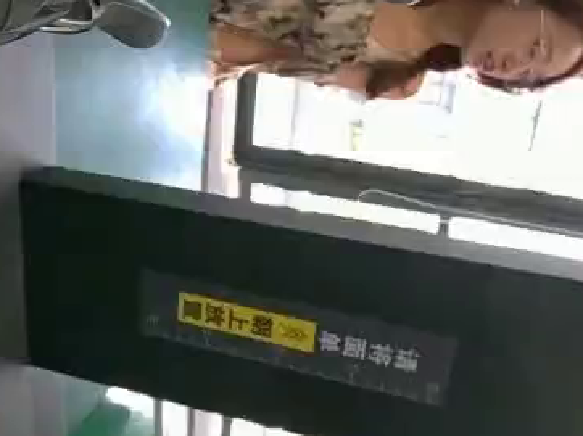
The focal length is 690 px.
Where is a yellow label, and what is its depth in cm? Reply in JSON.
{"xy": [208, 314], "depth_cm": 43.9}
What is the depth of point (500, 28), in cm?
104.4
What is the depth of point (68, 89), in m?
0.504
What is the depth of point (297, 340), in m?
0.425
